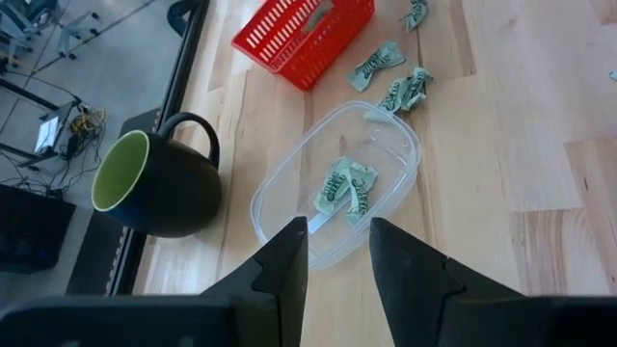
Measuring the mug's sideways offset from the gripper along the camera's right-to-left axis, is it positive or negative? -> positive
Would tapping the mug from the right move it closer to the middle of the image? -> no
